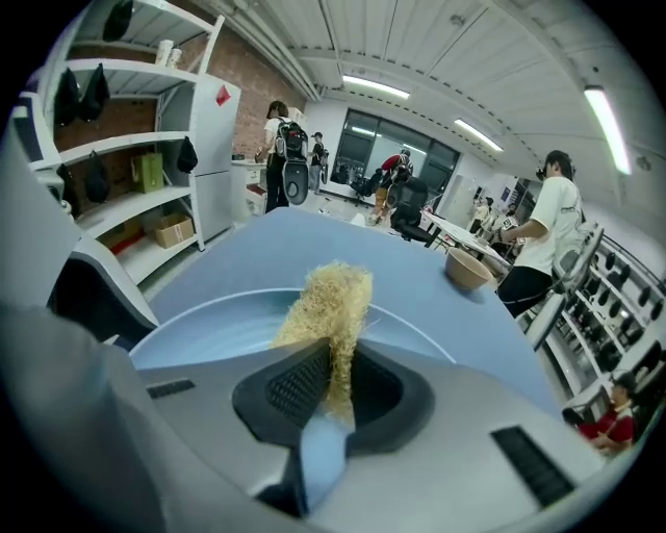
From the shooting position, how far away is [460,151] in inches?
125.01

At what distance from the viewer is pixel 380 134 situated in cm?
350.3

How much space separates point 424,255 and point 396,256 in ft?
0.318

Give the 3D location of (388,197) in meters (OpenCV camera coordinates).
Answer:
(0.943, -1.176, 2.718)

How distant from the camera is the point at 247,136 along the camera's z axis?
1.932m

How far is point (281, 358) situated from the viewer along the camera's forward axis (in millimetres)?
67

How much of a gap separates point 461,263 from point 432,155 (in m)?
5.094

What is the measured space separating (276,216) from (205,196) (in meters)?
1.398

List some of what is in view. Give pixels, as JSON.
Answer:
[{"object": "brick wall", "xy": [251, 115]}]

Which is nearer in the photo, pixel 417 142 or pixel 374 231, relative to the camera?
pixel 374 231

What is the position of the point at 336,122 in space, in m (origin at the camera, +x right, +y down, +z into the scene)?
(-0.029, -3.630, 3.327)

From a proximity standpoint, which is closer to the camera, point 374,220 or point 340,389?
point 340,389

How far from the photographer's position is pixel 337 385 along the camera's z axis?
3.79 inches

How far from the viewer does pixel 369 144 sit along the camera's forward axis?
12.057 ft

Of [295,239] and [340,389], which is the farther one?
[295,239]

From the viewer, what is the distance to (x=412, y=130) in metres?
3.292

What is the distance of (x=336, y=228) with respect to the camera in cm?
34.9

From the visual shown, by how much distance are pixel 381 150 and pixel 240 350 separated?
4.951m
